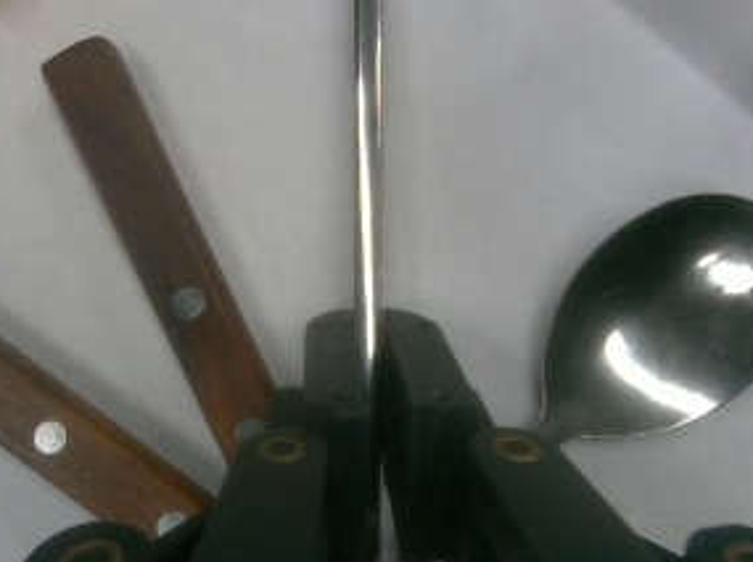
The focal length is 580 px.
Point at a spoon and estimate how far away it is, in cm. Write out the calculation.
Position in the image: (685, 307)
Opposite edges: (606, 241), (714, 404)
Apparent size = sqrt((714 - 606)**2 + (404 - 241)**2) = 196 px
True size ~ 3.5 cm
Distance = focal length * true size / apparent size = 580 * 3.5 / 196 = 10.4 cm
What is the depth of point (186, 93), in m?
0.125
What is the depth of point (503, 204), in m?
0.118
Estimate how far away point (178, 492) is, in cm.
9.9
